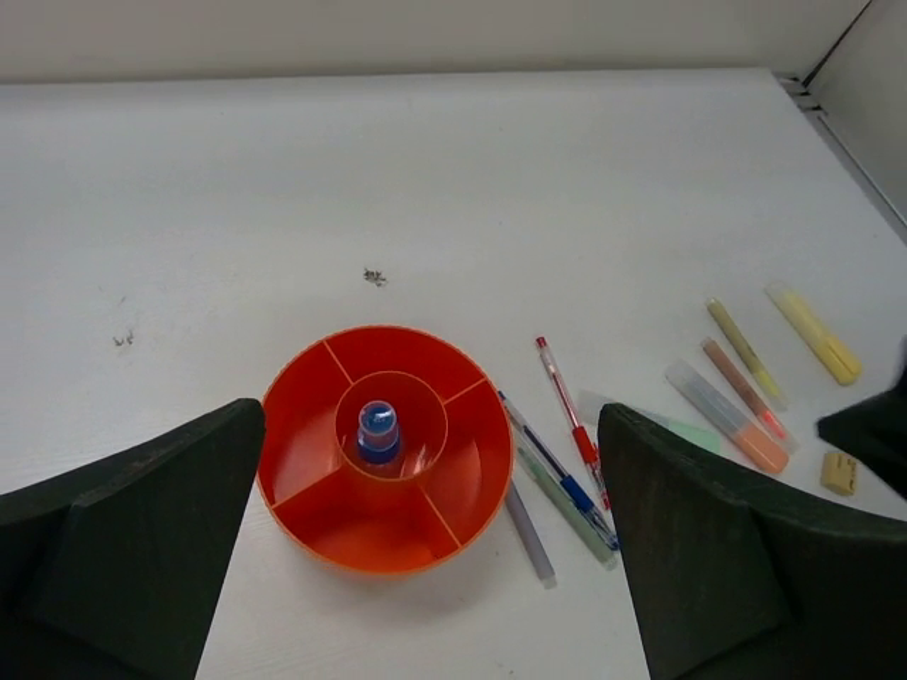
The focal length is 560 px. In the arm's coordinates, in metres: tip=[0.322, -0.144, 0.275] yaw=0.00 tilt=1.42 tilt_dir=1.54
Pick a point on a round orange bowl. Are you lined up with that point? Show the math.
Round orange bowl: pixel (404, 523)
Going straight down, the gripper lands at: (366, 558)
Gap right in the image: about 0.023 m
Gap up in the image: about 0.023 m
Image right, in the arm's axes = (cos(yaw), sin(yaw)) = (cos(0.00), sin(0.00)) = (1.000, 0.000)
Image up, in the arm's axes = (-sin(yaw), cos(yaw)) = (0.000, 1.000)
Move = gap right * image right + gap up * image up = 0.023 * (1.000, 0.000) + 0.023 * (0.000, 1.000) = (0.023, 0.023) m
New position = tip + move = (0.322, -0.144) + (0.023, 0.023) = (0.345, -0.121) m
Length of the move = sqrt(0.023^2 + 0.023^2) = 0.033 m
Lined up (within 0.02 m)? 0.033 >= 0.02, so no
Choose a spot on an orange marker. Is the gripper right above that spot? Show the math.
Orange marker: pixel (723, 414)
Going straight down, the gripper lands at: (366, 558)
Gap right in the image: about 0.292 m
Gap up in the image: about 0.128 m
Image right, in the arm's axes = (cos(yaw), sin(yaw)) = (cos(0.00), sin(0.00)) = (1.000, 0.000)
Image up, in the arm's axes = (-sin(yaw), cos(yaw)) = (0.000, 1.000)
Move = gap right * image right + gap up * image up = 0.292 * (1.000, 0.000) + 0.128 * (0.000, 1.000) = (0.292, 0.128) m
New position = tip + move = (0.322, -0.144) + (0.292, 0.128) = (0.614, -0.016) m
Length of the move = sqrt(0.292^2 + 0.128^2) = 0.319 m
Lined up (within 0.02 m)? 0.319 >= 0.02, so no
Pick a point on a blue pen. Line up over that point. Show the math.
Blue pen: pixel (581, 499)
Going straight down, the gripper lands at: (366, 558)
Gap right in the image: about 0.156 m
Gap up in the image: about 0.050 m
Image right, in the arm's axes = (cos(yaw), sin(yaw)) = (cos(0.00), sin(0.00)) = (1.000, 0.000)
Image up, in the arm's axes = (-sin(yaw), cos(yaw)) = (0.000, 1.000)
Move = gap right * image right + gap up * image up = 0.156 * (1.000, 0.000) + 0.050 * (0.000, 1.000) = (0.156, 0.050) m
New position = tip + move = (0.322, -0.144) + (0.156, 0.050) = (0.478, -0.094) m
Length of the move = sqrt(0.156^2 + 0.050^2) = 0.164 m
Lined up before moving (within 0.02 m)? 0.164 >= 0.02, so no
